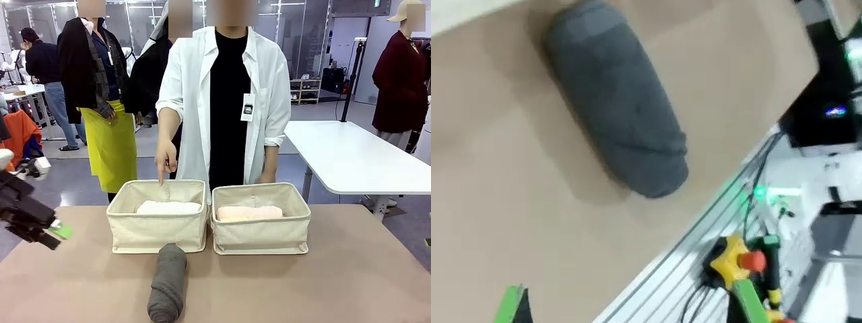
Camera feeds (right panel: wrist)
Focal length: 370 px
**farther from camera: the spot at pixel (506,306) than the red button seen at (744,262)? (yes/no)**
No

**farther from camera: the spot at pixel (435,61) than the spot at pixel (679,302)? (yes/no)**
No

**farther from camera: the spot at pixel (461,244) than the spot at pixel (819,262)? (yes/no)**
No

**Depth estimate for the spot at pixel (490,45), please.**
Depth: 31.4 centimeters.

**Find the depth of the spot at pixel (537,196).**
Roughly 33.3 centimeters.

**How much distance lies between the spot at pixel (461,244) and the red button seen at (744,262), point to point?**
About 53.0 centimeters apart.

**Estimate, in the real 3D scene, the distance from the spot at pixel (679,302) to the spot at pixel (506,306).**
approx 57.4 centimeters

